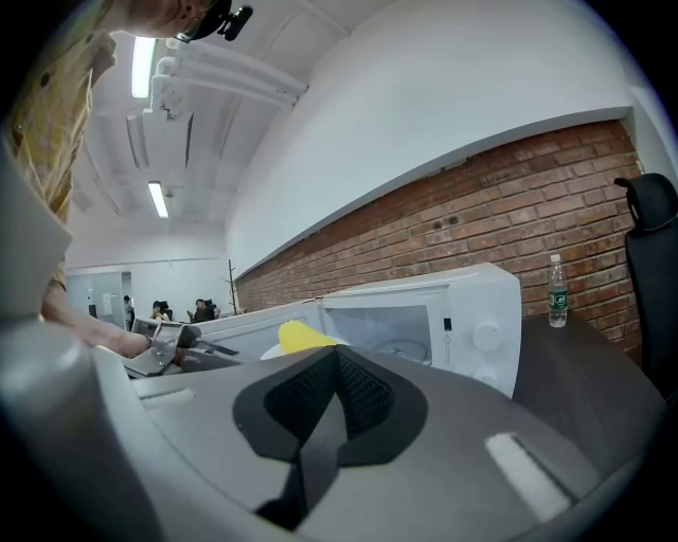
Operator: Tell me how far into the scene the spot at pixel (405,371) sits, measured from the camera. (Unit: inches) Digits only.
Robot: 2.8
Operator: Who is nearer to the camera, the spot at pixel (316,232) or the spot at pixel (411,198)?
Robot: spot at pixel (411,198)
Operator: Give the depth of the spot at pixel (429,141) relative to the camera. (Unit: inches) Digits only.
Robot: 19.4
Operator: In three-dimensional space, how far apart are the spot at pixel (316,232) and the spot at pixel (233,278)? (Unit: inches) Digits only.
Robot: 111.1
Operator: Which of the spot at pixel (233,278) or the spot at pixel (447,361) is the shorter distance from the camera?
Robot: spot at pixel (447,361)
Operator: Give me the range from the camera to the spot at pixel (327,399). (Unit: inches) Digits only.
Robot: 3.5
